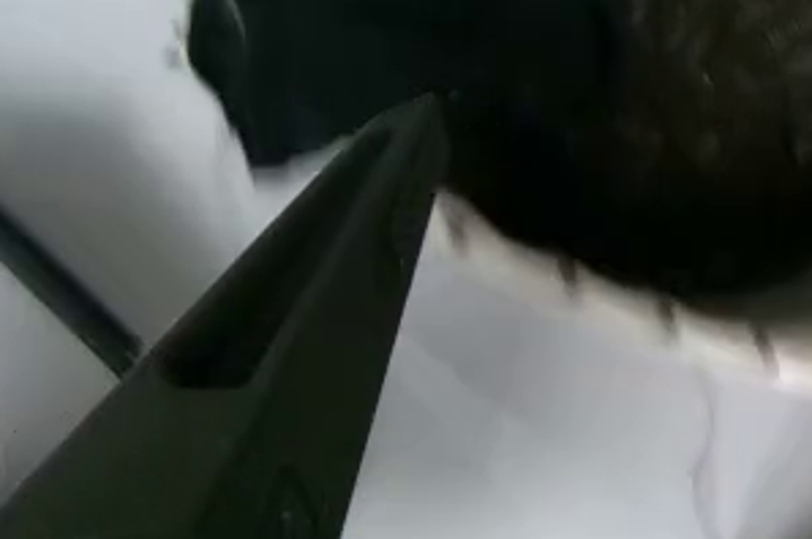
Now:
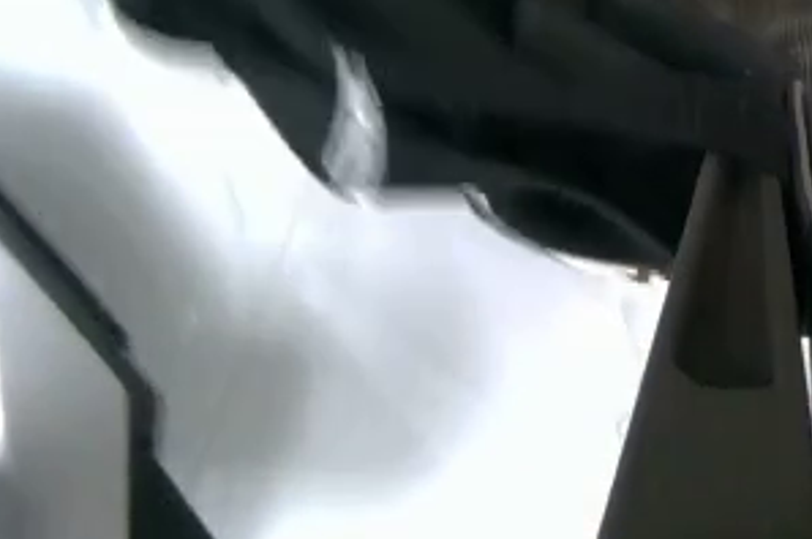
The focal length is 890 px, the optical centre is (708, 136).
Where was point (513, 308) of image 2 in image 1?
[566, 361]
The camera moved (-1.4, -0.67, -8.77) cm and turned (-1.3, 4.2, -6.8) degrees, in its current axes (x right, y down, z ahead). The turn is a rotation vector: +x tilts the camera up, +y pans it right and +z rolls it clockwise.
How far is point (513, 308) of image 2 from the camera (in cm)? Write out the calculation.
In image 1: (566, 361)
Lens distortion: small
Without the rotation = (566, 361) rotated by (1.3, -4.2, 6.8) degrees = (474, 321)
Shift in x = 474 − 513 = -39 px
Pixels from centre = 474 − 708 = -234 px
Depth = (focal length × move right − pixels from centre × move ahead) ÷ shift = (890 × (-1.4) − (-234) × (-8.77)) ÷ (-39) = (-1246 − 2052.18) ÷ (-39) = -3298.18 ÷ (-39) = 84.6 cm
